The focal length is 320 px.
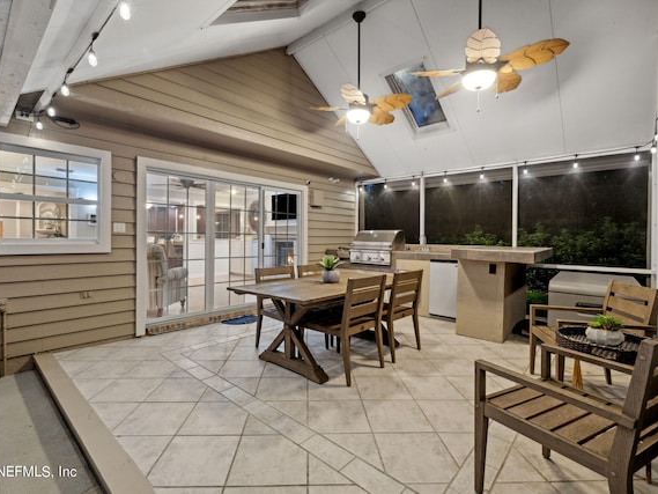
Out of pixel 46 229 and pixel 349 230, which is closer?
pixel 46 229

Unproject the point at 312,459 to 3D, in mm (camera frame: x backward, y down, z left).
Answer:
(-1669, 1099, 86)

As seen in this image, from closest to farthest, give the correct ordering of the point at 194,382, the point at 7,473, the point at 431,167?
the point at 7,473, the point at 194,382, the point at 431,167

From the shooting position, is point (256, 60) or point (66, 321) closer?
point (66, 321)

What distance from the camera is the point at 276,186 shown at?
505 cm

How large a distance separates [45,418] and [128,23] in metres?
2.74

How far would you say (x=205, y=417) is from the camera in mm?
2048

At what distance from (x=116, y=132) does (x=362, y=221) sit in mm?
4408

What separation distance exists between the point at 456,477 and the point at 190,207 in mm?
3854

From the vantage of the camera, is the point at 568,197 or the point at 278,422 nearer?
the point at 278,422

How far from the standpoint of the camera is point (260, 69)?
4.34m

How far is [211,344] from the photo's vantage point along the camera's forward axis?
341 cm

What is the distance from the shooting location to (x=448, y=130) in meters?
4.73

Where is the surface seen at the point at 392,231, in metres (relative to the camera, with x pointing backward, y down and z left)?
(-5.33, -0.25, -1.03)

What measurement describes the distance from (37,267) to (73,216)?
61cm

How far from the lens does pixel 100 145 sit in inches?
129

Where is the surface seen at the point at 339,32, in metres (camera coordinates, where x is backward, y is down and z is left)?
(-4.20, -2.77, -0.13)

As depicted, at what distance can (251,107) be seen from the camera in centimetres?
418

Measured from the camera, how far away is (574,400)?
1.17 meters

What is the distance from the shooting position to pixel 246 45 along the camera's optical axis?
3.94m

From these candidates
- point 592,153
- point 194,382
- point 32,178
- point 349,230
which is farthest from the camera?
point 349,230

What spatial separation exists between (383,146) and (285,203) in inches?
75.4

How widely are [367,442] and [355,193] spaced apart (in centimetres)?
522
